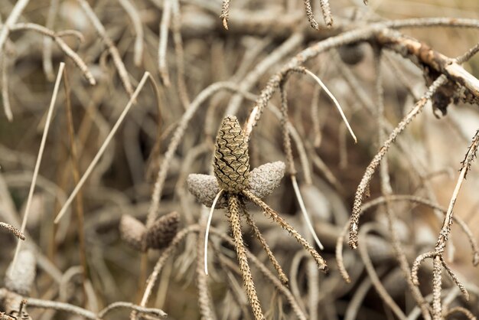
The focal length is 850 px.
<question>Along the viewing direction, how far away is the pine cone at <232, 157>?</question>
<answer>Approximately 466 mm</answer>
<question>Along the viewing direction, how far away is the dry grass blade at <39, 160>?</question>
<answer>Approximately 555 mm</answer>
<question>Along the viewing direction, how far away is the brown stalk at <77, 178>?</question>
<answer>Approximately 614 mm</answer>
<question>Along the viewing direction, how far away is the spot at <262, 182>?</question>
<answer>Approximately 480 mm</answer>
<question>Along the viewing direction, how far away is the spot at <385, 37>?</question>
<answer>Approximately 637 mm</answer>
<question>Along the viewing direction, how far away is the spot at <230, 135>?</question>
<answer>Approximately 463 mm</answer>
